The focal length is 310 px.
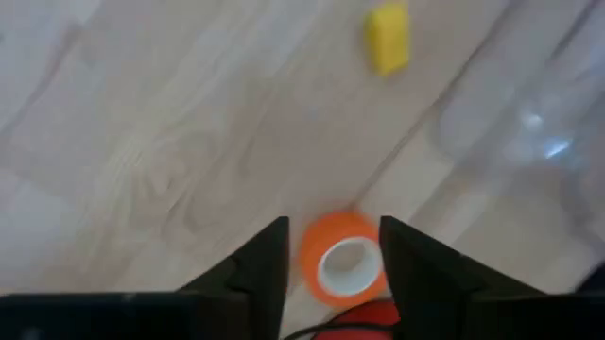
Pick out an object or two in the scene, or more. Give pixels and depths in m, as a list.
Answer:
- roll (342, 263): 0.228 m

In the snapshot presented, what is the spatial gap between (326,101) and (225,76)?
64 millimetres

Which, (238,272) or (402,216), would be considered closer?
(238,272)

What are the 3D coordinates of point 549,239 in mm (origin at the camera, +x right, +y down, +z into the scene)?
(210, 57, 259)

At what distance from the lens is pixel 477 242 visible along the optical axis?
24.6 cm

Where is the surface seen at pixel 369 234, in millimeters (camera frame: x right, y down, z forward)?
(42, 40, 200)

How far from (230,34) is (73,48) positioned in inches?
3.31

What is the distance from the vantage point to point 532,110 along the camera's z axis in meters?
0.22

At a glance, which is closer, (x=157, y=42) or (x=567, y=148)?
(x=157, y=42)

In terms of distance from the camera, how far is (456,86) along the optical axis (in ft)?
0.68

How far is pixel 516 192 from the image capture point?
0.788 ft

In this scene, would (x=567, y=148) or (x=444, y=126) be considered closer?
(x=444, y=126)

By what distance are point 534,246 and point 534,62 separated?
0.15 meters

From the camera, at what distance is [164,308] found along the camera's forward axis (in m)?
0.04

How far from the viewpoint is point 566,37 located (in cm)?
21.3

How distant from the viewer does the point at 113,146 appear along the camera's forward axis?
0.18 m

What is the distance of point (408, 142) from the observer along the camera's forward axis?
21.3 centimetres

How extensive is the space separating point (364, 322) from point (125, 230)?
17.4cm
